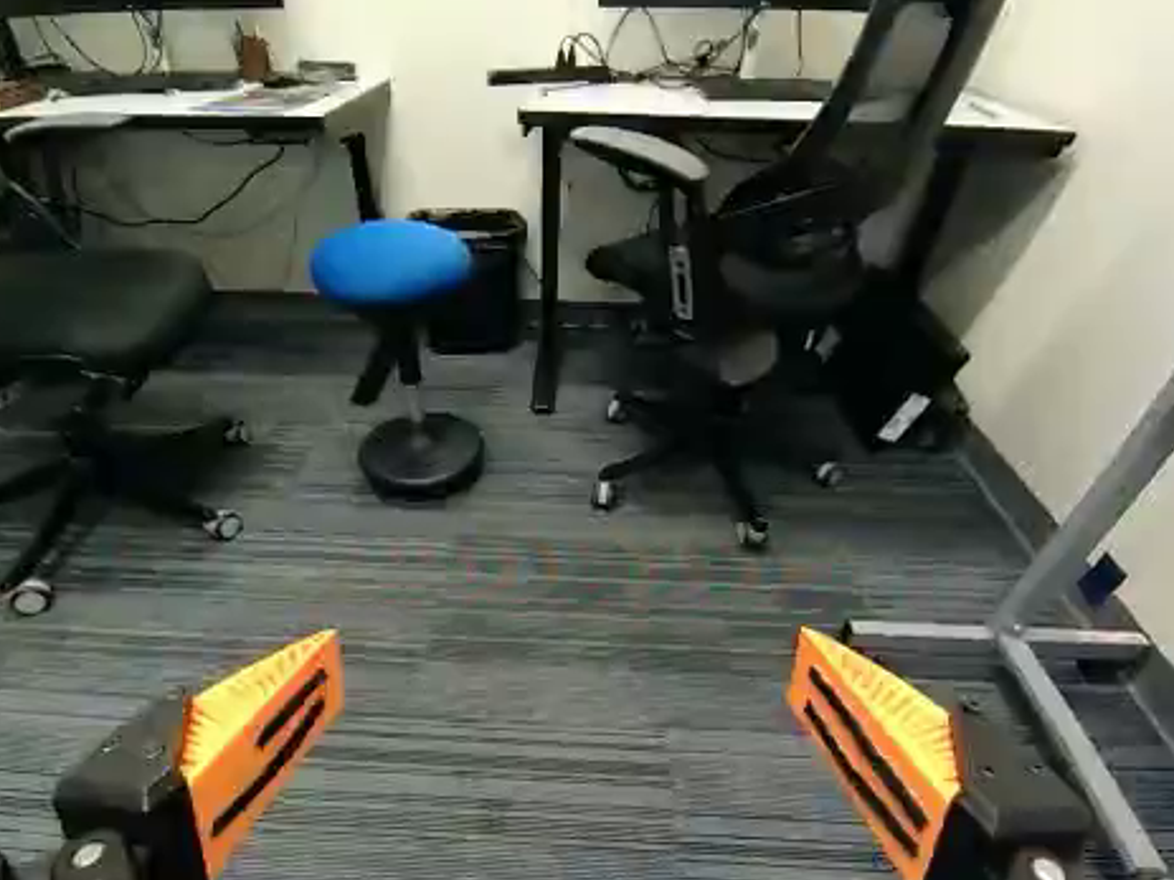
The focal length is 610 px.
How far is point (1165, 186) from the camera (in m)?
1.107
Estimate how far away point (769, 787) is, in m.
0.996
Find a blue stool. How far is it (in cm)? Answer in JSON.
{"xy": [384, 267], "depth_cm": 115.5}
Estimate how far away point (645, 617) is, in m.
1.262
